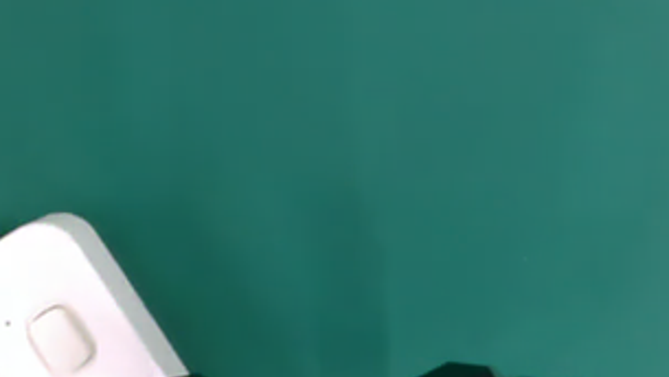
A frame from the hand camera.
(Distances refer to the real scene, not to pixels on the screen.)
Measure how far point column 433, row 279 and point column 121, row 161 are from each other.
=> Roughly 101 mm.
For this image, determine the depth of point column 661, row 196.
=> Roughly 301 mm.
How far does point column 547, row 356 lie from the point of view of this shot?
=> Roughly 305 mm.
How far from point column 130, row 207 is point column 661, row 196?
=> Roughly 161 mm.
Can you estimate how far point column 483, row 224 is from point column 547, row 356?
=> Roughly 44 mm.
